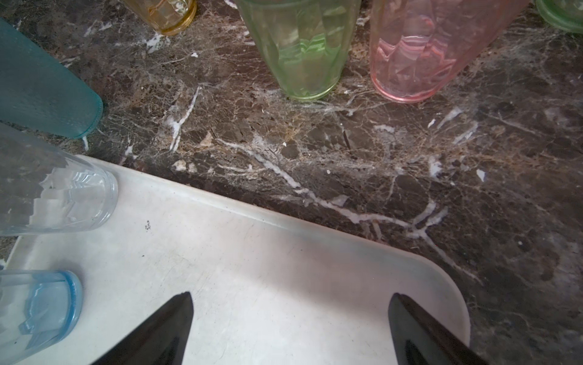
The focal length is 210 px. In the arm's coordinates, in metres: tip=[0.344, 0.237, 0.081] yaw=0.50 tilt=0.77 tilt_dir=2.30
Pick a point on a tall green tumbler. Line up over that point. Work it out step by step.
Tall green tumbler: at (302, 32)
Where the gripper would land: (305, 285)
Error right in the image: about 0.013 m
Error up in the image: about 0.134 m
Image right, in the arm's axes = (cos(yaw), sin(yaw)) = (cos(0.50), sin(0.50)) = (0.878, 0.479)
Image up, in the arm's axes = (-sin(yaw), cos(yaw)) = (-0.479, 0.878)
Move = error right * image right + error up * image up = 0.013 * (0.878, 0.479) + 0.134 * (-0.479, 0.878) = (-0.053, 0.124) m
Target = tip + move = (0.344, 0.237) + (-0.053, 0.124) = (0.291, 0.361) m
Length of the move = sqrt((-0.053)^2 + 0.124^2) = 0.135 m
Lined up to begin with (within 0.02 m)? 0.135 >= 0.02, so no
